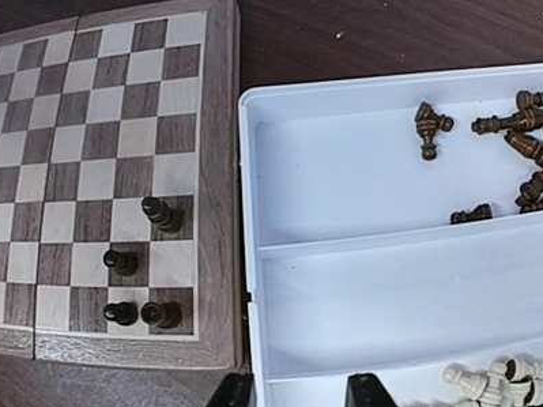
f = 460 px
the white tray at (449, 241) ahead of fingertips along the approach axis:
18 centimeters
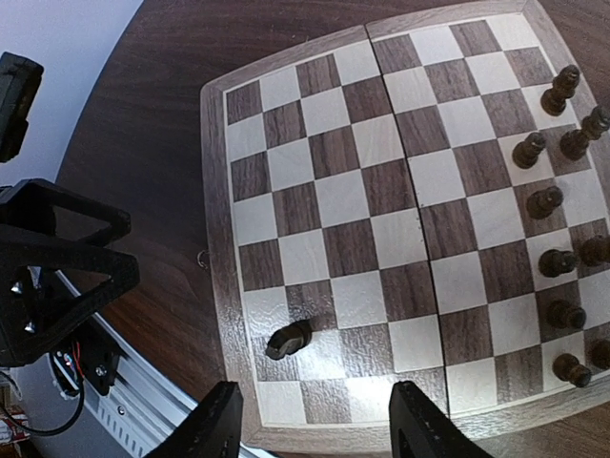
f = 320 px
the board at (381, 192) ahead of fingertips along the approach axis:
12 centimeters
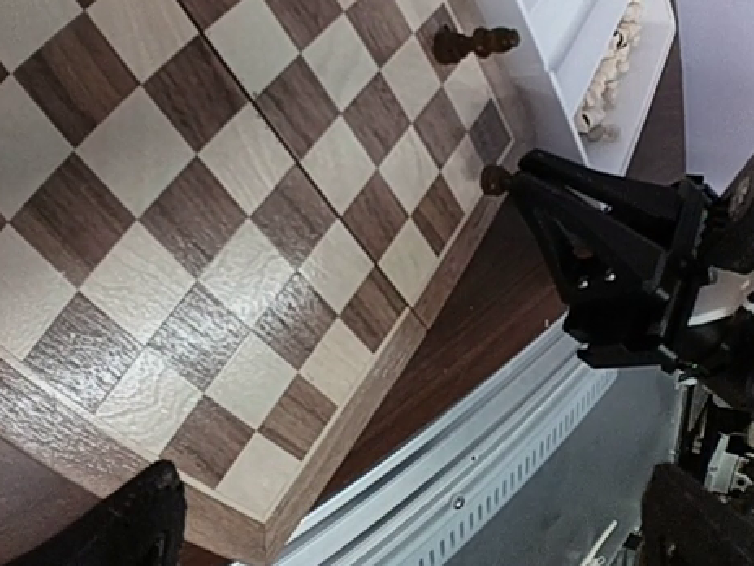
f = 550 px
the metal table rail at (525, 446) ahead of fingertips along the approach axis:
24 centimeters
